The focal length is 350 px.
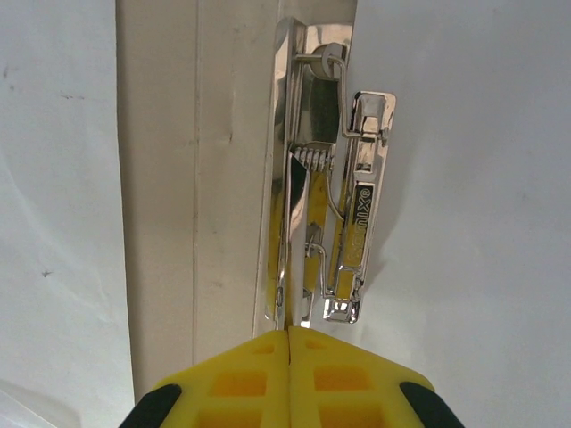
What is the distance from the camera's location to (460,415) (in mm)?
120

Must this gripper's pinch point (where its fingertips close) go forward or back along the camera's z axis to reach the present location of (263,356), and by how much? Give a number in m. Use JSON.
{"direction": "back", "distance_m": 0.018}

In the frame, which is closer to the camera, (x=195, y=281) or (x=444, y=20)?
(x=444, y=20)

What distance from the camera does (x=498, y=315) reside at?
107mm

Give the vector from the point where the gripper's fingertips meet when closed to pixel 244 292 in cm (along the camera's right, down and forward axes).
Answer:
(-1.4, -1.2, 1.4)

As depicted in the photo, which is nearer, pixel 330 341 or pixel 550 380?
pixel 330 341

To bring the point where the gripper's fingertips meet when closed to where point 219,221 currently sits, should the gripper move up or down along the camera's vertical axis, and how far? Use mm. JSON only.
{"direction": "up", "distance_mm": 33}

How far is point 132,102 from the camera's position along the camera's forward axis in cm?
9.1

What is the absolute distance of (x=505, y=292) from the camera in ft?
0.34

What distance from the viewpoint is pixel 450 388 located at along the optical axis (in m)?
0.12

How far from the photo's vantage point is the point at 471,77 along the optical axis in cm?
8.6

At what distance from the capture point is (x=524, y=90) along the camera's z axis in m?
0.09

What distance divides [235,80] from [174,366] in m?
0.09

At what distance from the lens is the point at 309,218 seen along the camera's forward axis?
0.10 m

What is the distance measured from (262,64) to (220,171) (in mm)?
30

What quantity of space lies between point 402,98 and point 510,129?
30mm

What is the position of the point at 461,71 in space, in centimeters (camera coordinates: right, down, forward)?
(4.3, -3.5, 8.6)

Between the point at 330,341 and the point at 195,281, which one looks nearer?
the point at 330,341

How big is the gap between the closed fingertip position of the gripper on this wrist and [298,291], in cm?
1.5

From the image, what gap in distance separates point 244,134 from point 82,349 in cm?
9.2

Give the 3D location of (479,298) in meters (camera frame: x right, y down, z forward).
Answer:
(0.059, 0.026, 0.105)

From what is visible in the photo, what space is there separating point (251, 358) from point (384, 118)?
2.62 inches

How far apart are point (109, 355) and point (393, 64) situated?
12.5 cm

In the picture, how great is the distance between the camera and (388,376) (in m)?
0.07

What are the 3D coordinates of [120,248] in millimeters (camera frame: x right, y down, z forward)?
(-50, 10, 104)
